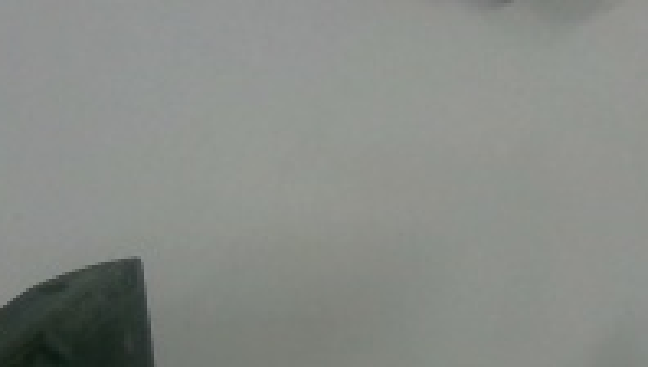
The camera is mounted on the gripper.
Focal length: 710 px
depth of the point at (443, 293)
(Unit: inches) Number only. 6.1
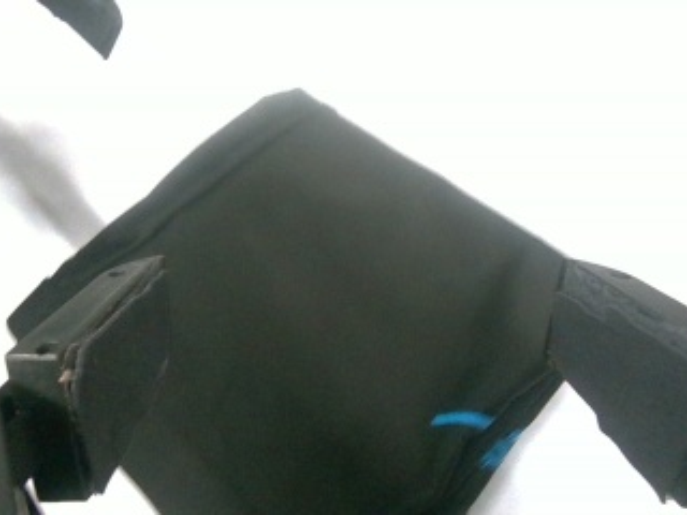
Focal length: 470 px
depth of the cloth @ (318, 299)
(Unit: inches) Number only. 8.1
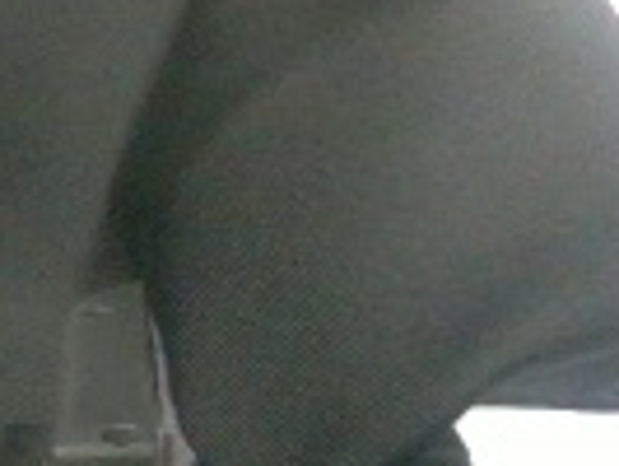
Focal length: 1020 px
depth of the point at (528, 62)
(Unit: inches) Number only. 3.7
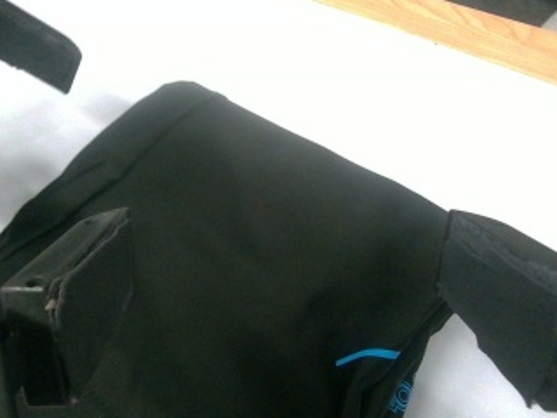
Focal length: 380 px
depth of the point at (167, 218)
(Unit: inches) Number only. 6.9
